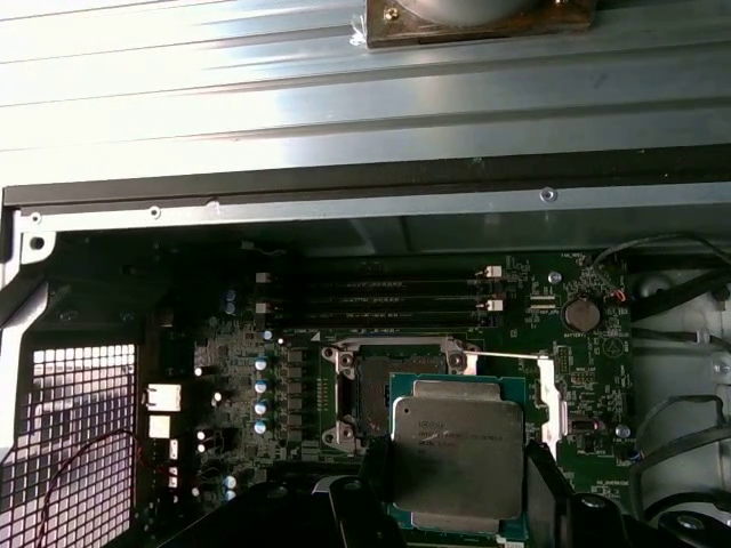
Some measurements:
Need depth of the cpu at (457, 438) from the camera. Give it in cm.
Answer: 14.2
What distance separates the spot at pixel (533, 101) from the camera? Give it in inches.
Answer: 12.4
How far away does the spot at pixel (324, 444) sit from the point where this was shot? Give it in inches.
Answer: 11.7
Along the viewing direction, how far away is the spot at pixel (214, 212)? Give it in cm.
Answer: 16.1
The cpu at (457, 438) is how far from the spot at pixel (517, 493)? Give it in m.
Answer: 0.023
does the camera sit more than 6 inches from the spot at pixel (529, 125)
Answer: yes
